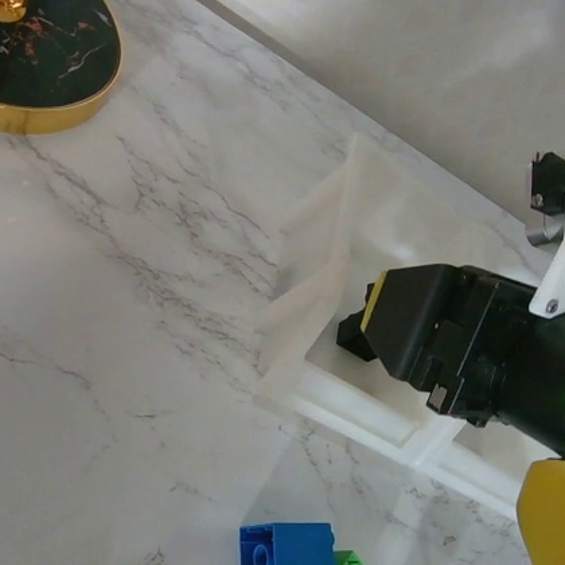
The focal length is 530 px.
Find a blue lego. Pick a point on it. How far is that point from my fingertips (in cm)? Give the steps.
Where the fingertips would meet: pixel (255, 484), depth ≈ 9.5 cm
Blue lego: pixel (285, 556), depth ≈ 25.8 cm
Ahead = object depth − fingertip depth = 25.8 − 9.5 = 16.3 cm
Right of the fingertips ≈ 1.7 cm
Down from the fingertips ≈ 8.6 cm
Distance = √(ahead² + right² + down²) = √(16.3² + 1.7² + 8.6²) = 18.5 cm
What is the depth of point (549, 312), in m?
0.222
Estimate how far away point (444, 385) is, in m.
0.231
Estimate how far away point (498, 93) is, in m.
0.518
